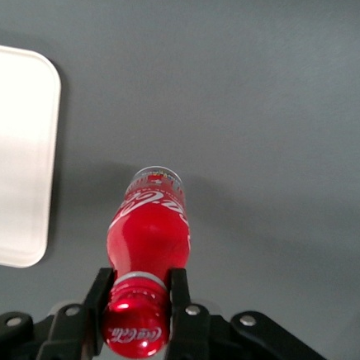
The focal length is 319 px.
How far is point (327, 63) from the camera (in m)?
0.353
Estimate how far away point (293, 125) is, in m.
0.372
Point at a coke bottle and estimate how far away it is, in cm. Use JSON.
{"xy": [146, 239], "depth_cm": 16.7}
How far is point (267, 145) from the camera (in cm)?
37.8
